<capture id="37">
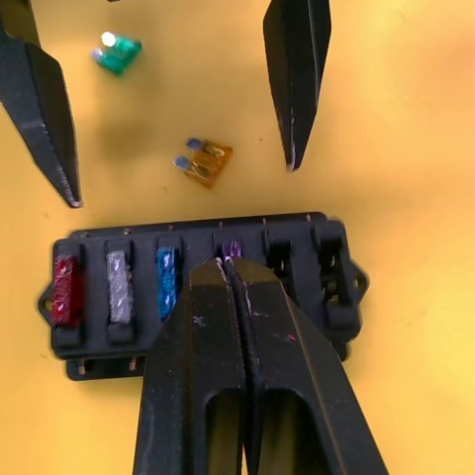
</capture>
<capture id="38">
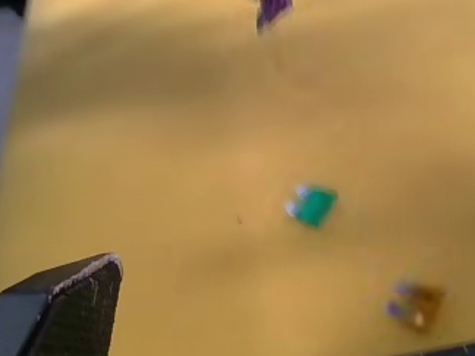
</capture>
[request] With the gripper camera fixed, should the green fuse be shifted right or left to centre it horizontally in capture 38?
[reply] Left
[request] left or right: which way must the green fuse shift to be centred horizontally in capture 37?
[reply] Right
